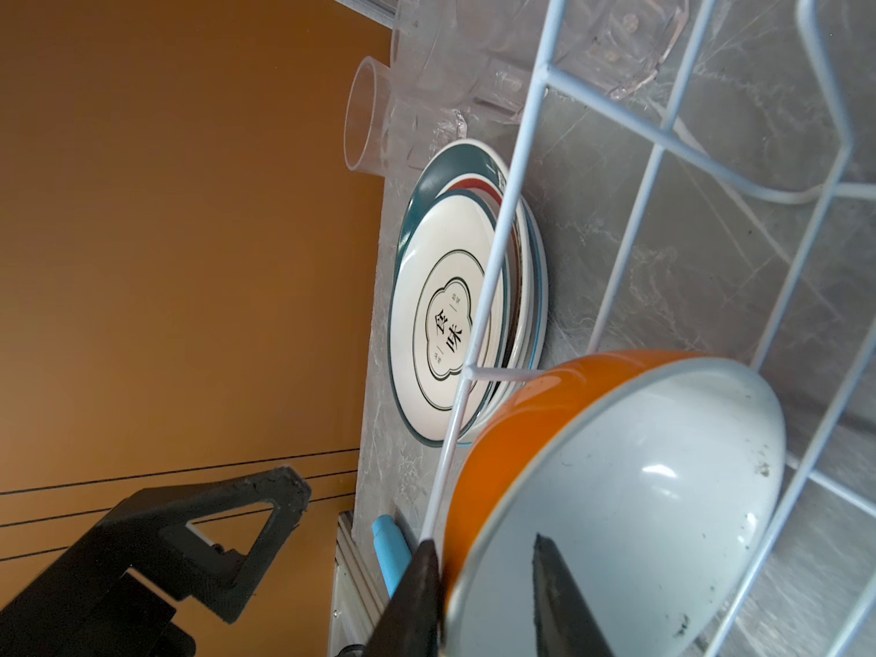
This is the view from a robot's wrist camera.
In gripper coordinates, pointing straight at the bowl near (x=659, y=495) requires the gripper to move down.
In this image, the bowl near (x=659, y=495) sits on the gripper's right.
